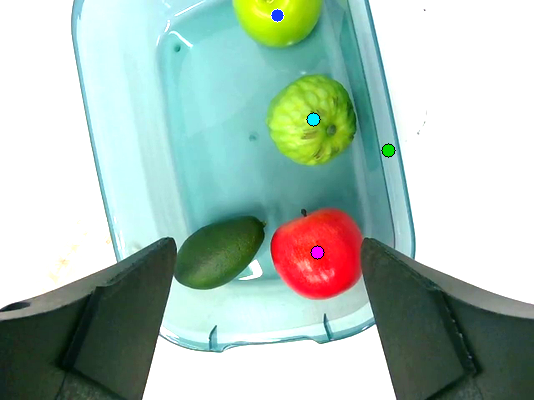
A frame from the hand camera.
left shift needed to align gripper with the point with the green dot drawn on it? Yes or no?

No.

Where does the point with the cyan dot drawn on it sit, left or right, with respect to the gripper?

Right.

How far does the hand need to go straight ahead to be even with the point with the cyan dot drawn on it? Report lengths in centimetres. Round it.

13 centimeters.

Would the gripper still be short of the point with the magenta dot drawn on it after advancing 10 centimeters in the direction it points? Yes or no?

No.

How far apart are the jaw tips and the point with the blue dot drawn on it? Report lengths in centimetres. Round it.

21 centimeters.

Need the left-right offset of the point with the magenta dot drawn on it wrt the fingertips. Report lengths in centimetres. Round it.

Right: 4 centimeters.

